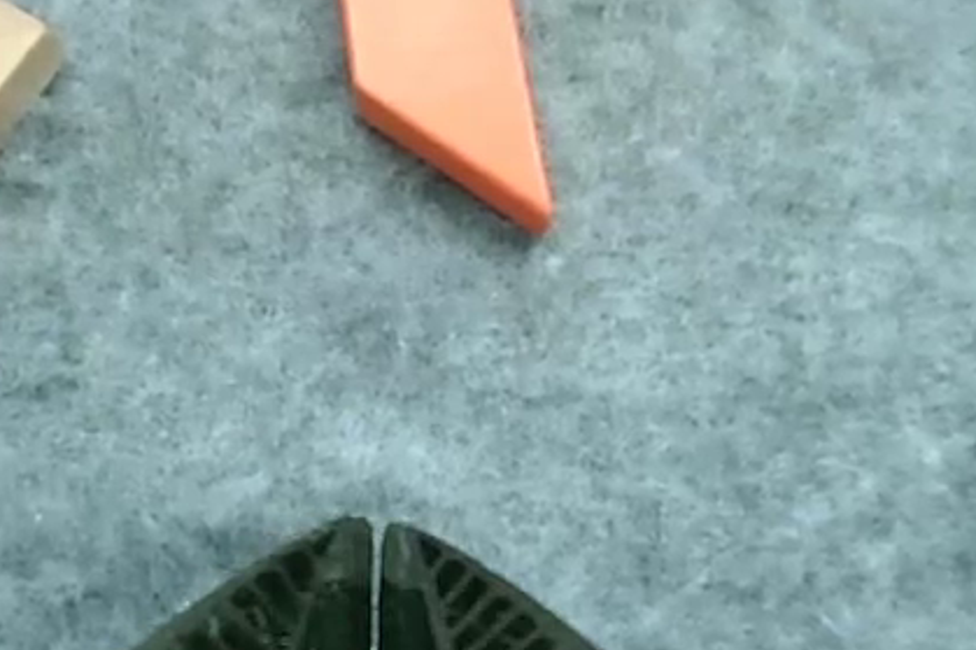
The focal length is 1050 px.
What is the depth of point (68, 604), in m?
0.142
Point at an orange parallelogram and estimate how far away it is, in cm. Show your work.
Location: (441, 80)
Endpoints: (346, 39), (515, 7)
Span in pixels = sqrt((515 - 346)^2 + (39 - 7)^2) = 172 px
Real span ≈ 2.6 cm
Distance = focal length * real span / span in pixels = 1050 * 2.6 / 172 = 15.9 cm
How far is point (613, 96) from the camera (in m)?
0.161
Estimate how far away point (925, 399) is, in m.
0.146
